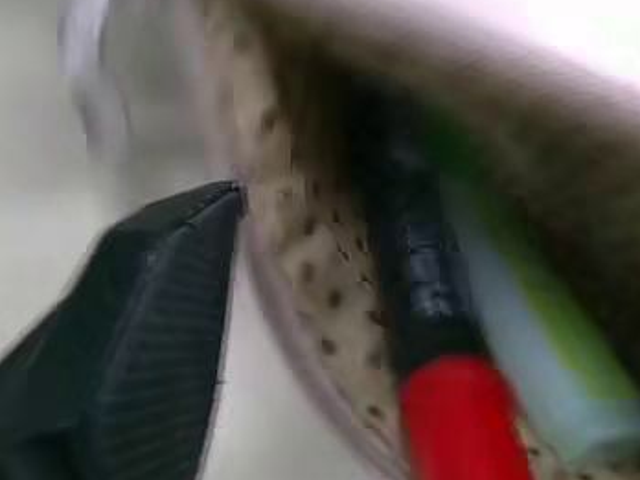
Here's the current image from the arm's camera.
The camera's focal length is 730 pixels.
In this photo, of the surface at column 149, row 464 and the red marker at column 436, row 366, the more distant one is the red marker at column 436, row 366.
In camera coordinates, the surface at column 105, row 273 has a depth of 7.3 centimeters.
The direct distance between the pale green highlighter at column 548, row 348 and the surface at column 149, row 464 works out to 8.3 centimeters.
The depth of the pale green highlighter at column 548, row 348 is 13.1 centimeters.
Measured from the camera, the closer of the surface at column 600, row 438 and the surface at column 177, row 282 is the surface at column 177, row 282.
A straight line from the red marker at column 436, row 366 to the surface at column 600, row 438 would be 2.9 centimeters long.
